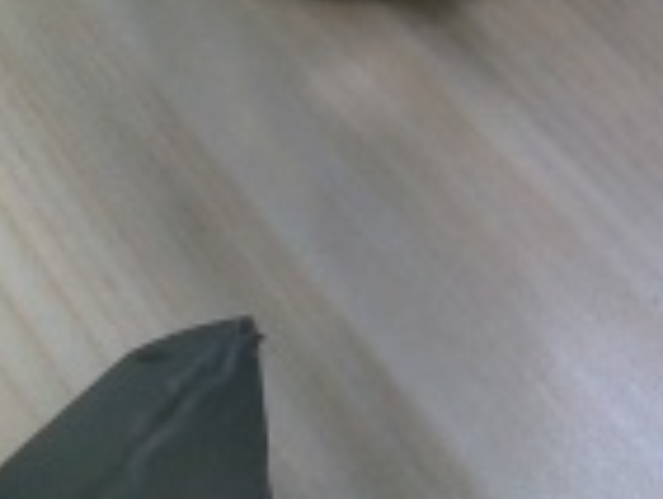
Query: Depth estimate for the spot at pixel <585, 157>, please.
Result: Maybe 12.2 cm.
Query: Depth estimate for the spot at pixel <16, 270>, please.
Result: Maybe 13.0 cm.
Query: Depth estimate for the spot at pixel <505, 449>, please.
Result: Maybe 10.4 cm.
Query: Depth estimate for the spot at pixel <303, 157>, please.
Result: Maybe 13.1 cm.
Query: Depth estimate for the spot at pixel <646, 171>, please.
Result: Maybe 11.9 cm.
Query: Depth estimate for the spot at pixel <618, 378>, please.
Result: Maybe 10.6 cm.
